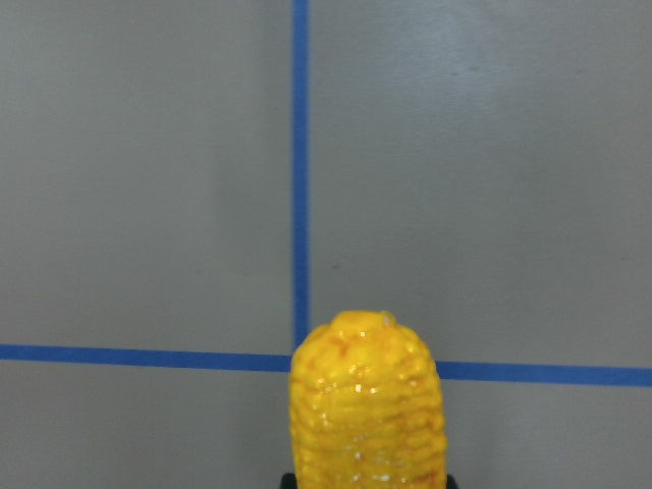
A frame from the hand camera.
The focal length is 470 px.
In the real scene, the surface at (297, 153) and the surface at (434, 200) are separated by 8.5 cm, point to point.
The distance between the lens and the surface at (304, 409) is 14.9 cm.
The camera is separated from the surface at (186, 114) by 29.4 cm.
